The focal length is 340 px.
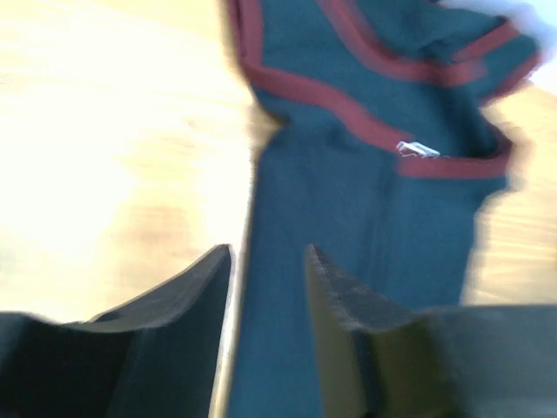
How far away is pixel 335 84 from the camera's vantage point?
0.899 feet

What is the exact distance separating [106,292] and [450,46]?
34.4cm

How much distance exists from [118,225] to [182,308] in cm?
16.8

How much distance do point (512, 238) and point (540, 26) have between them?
212 mm

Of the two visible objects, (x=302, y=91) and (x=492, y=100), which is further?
(x=492, y=100)

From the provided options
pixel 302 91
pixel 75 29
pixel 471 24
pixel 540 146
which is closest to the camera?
pixel 75 29

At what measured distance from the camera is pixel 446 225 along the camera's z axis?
1.083 feet

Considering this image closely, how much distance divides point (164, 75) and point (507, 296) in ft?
1.37

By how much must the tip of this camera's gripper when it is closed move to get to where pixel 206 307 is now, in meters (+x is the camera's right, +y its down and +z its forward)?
(-0.016, 0.011, -0.050)

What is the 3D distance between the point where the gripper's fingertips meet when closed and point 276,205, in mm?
117

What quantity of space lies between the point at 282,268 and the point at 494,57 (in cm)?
28.6

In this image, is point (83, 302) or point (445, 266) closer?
point (83, 302)

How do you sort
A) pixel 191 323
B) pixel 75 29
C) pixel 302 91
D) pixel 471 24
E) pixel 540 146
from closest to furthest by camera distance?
1. pixel 191 323
2. pixel 75 29
3. pixel 302 91
4. pixel 471 24
5. pixel 540 146

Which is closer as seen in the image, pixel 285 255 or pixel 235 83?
pixel 235 83

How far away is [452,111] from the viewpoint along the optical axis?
0.31m

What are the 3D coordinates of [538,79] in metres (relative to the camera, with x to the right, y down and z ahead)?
(0.283, -0.148, 0.371)

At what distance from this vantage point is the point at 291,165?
0.27 m

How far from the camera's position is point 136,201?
227 mm

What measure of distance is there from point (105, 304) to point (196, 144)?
0.405 ft

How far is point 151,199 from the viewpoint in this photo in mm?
231

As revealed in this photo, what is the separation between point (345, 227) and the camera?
0.29m

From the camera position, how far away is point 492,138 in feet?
1.04

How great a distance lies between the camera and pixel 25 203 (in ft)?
0.67

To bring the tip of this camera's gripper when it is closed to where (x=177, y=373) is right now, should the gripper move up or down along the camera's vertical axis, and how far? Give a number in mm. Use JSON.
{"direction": "down", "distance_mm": 18}

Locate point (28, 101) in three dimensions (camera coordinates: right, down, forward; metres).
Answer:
(-0.150, -0.067, 0.199)

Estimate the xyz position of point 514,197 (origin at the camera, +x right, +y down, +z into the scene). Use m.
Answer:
(0.259, -0.018, 0.374)

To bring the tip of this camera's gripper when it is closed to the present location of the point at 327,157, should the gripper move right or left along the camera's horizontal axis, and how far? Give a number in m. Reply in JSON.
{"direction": "right", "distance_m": 0.044}
